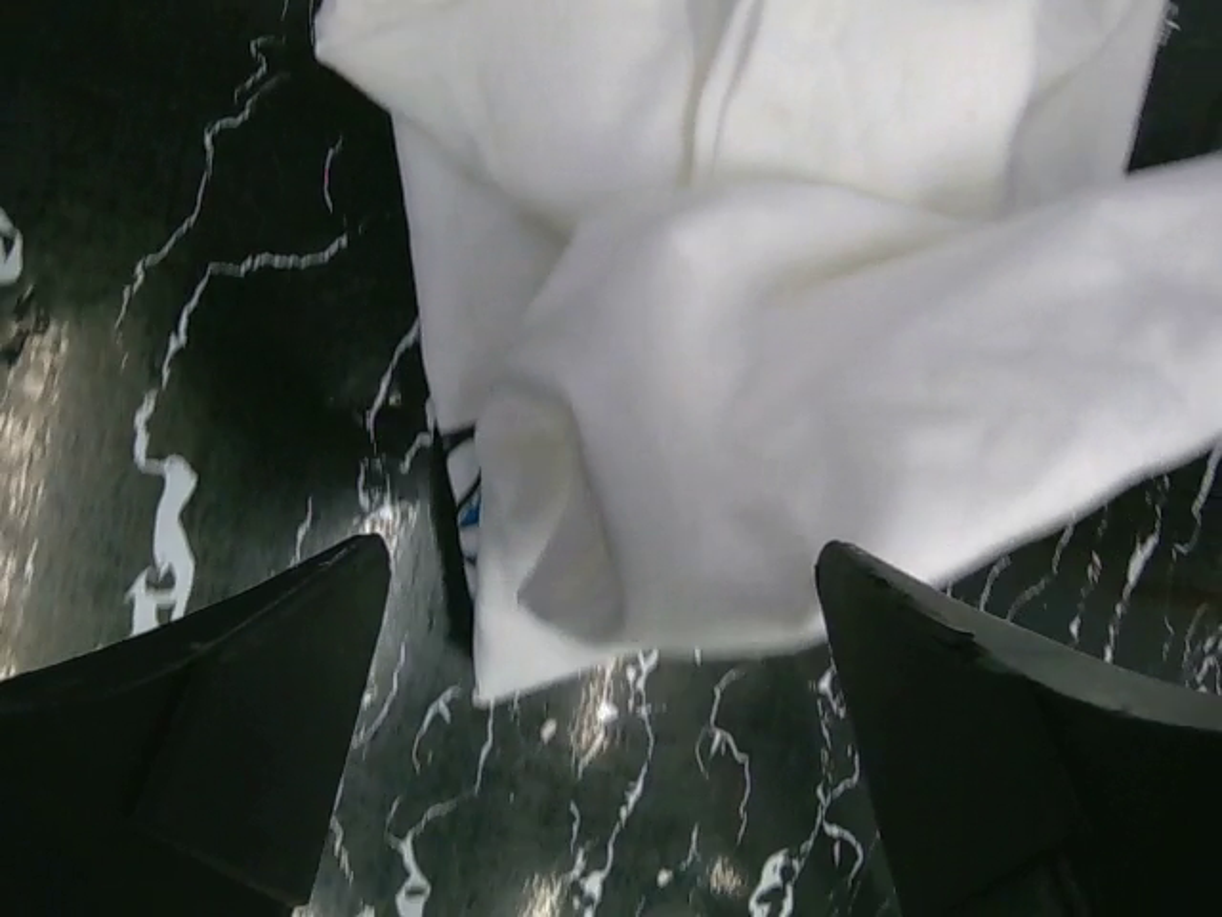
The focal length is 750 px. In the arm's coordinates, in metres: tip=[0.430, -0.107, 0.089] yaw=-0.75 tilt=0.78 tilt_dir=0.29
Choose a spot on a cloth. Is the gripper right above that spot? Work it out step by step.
Cloth: pixel (787, 276)
Spot straight below the gripper: (556, 527)
Gap right in the image ≈ 0.061 m
Gap up in the image ≈ 0.058 m
Image right, in the arm's axes = (cos(yaw), sin(yaw)) = (cos(-0.75), sin(-0.75)) = (0.732, -0.682)
Image up, in the arm's axes = (-sin(yaw), cos(yaw)) = (0.682, 0.732)
Move = gap right × image right + gap up × image up = 0.061 × (0.732, -0.682) + 0.058 × (0.682, 0.732) = (0.084, 0.001) m
Target = tip + move = (0.430, -0.107) + (0.084, 0.001) = (0.514, -0.106) m
Length of the move = √(0.084² + 0.001²) = 0.084 m
Lined up (within 0.02 m)? 0.084 ≥ 0.02, so no
